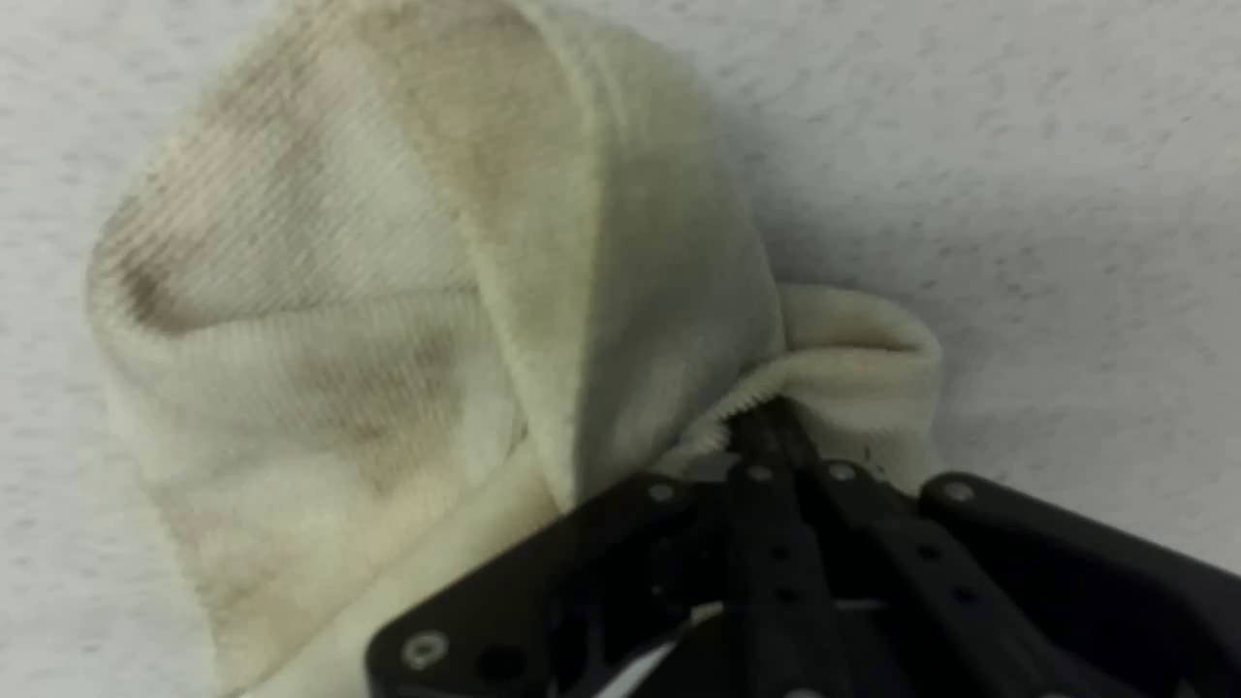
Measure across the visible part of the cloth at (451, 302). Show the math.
Real span ≈ 13.9 cm
Edge pixels: (115, 429), (738, 194)
Span in the image = √((738 - 115)² + (429 - 194)²) = 666 px
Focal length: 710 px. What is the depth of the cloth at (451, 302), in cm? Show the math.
Depth = focal length · real span / span in the image = 710 · 13.9 / 666 = 14.8 cm
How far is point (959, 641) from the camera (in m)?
0.08
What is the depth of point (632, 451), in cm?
14.6
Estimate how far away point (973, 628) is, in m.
0.08
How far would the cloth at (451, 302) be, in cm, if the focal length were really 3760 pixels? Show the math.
Depth = focal length · real span / span in the image = 3760 · 13.9 / 666 = 78.5 cm
